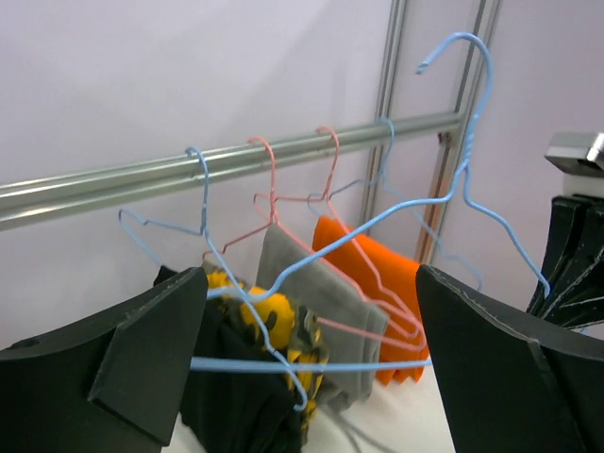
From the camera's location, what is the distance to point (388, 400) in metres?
0.71

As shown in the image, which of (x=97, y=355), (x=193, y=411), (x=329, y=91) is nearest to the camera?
(x=97, y=355)

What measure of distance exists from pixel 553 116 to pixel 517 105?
6.9cm

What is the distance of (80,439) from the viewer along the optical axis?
7.3cm

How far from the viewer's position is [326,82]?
872mm

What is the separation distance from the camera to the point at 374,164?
3.623ft

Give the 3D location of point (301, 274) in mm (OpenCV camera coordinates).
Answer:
(-9, 78, 612)

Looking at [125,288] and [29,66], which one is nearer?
[29,66]

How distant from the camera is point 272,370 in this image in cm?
42.8

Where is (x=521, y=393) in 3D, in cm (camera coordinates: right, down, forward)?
(4.3, 3.3, 7.3)

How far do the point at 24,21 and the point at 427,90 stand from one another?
82.8 centimetres

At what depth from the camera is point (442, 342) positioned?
0.12m

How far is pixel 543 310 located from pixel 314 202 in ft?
2.42

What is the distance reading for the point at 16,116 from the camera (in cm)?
50.5

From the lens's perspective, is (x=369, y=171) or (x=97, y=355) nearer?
(x=97, y=355)

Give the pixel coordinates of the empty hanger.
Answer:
(449,198)

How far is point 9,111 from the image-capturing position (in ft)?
1.64

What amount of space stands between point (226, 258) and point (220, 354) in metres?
0.43
